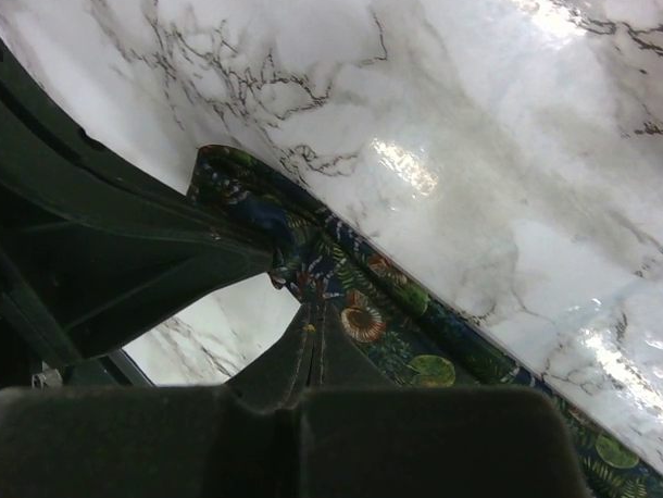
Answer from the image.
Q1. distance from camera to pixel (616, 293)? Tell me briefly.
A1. Roughly 13.7 centimeters.

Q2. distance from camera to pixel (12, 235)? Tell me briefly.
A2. Roughly 10.7 centimeters.

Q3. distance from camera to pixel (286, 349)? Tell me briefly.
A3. Roughly 10.1 centimeters.

